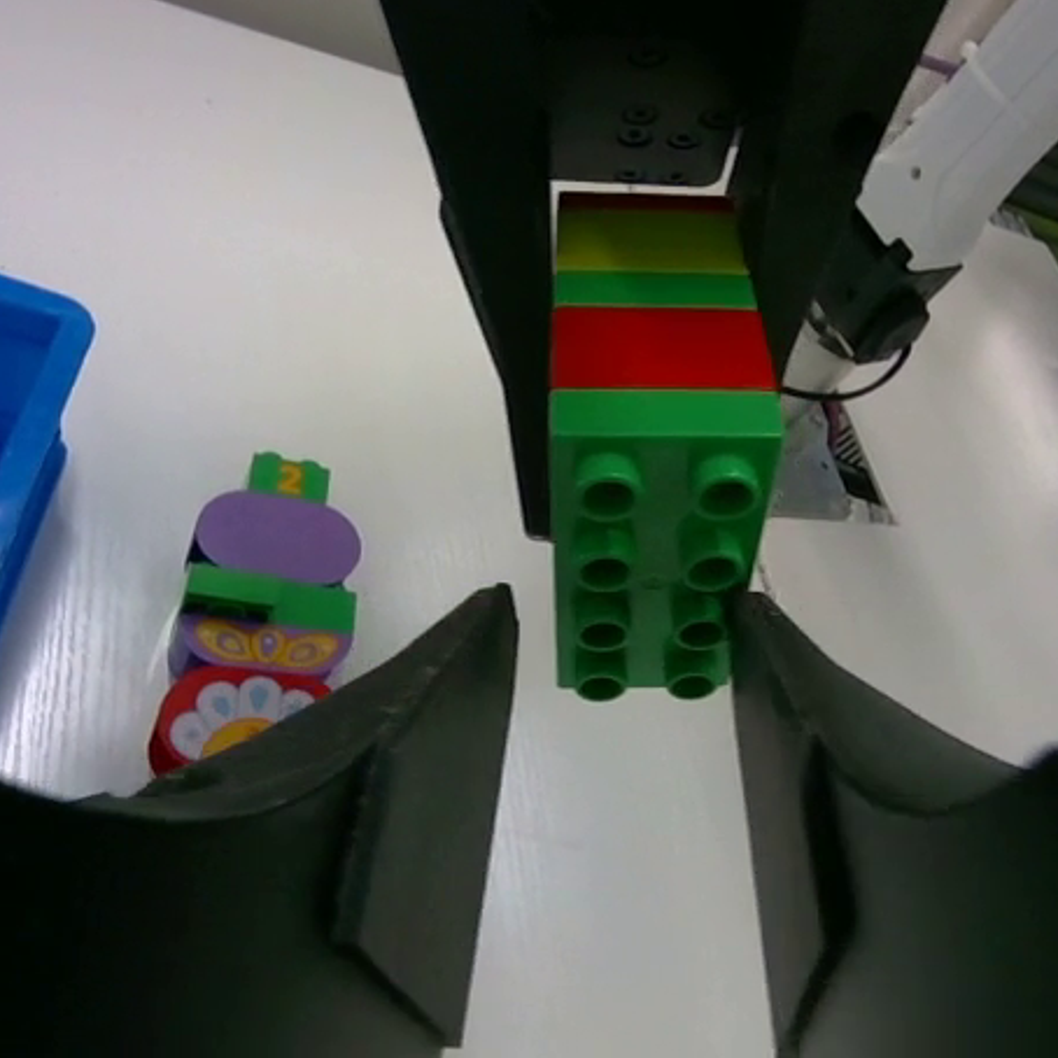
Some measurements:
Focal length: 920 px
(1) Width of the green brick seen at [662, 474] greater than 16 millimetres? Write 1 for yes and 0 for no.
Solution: 1
